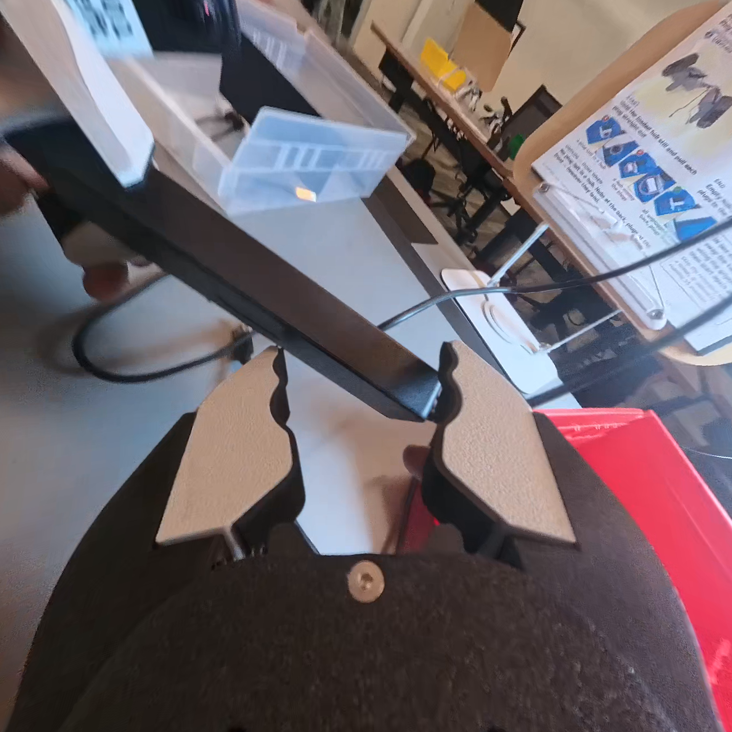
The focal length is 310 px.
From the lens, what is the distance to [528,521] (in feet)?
0.203

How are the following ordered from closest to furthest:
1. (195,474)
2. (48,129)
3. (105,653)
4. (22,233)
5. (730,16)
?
1. (105,653)
2. (195,474)
3. (48,129)
4. (22,233)
5. (730,16)

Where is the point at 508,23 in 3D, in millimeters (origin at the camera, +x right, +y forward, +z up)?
(662, 1427, 1594)

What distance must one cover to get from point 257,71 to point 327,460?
0.427 metres

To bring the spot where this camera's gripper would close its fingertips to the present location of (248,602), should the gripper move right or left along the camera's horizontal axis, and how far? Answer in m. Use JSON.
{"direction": "left", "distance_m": 0.018}

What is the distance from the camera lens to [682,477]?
31.3cm

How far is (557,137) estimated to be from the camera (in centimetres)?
37.5

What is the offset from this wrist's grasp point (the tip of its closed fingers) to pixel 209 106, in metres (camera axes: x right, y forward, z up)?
(-0.190, 0.230, 0.308)

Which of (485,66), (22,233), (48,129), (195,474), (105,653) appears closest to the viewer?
(105,653)

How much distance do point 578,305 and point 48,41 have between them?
185.1 centimetres

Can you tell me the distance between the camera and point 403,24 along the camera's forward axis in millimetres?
3991

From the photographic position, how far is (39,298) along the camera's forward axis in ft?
0.578

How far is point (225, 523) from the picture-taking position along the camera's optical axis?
62 mm

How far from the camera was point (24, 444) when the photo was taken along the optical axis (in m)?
0.142

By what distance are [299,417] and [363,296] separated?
172 mm

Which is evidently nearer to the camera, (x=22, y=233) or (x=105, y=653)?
(x=105, y=653)

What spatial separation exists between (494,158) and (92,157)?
68.76 inches

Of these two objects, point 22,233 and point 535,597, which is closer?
point 535,597

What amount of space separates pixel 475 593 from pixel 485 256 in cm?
213.7

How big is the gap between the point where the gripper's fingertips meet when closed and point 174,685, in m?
0.118

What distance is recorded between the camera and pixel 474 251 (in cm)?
277.4

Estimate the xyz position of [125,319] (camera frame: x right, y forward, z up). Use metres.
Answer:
(-0.153, 0.195, 0.029)

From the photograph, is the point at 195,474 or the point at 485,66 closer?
the point at 195,474

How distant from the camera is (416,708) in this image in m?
0.038

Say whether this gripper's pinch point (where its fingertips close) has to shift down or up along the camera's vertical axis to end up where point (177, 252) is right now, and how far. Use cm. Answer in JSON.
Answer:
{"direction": "up", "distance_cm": 2.8}

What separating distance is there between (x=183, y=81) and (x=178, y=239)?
410 mm

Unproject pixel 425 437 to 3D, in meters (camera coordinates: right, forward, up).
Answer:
(0.054, 0.281, -0.066)
